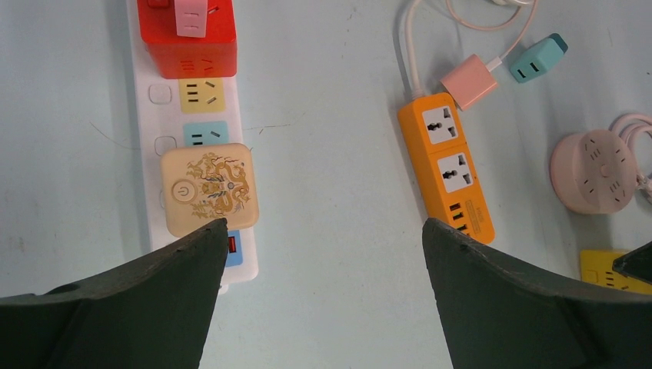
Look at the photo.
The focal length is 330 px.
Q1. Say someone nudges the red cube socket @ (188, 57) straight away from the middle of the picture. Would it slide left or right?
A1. left

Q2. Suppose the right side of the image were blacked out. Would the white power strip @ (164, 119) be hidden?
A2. no

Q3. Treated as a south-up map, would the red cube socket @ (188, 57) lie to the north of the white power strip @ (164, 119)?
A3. no

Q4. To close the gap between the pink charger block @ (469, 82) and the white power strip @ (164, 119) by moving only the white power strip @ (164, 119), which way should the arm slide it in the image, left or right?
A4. right

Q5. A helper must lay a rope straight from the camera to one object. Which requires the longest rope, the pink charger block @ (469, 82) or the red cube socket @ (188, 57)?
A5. the pink charger block

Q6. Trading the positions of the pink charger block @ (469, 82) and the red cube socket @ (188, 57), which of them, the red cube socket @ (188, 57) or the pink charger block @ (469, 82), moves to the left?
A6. the pink charger block

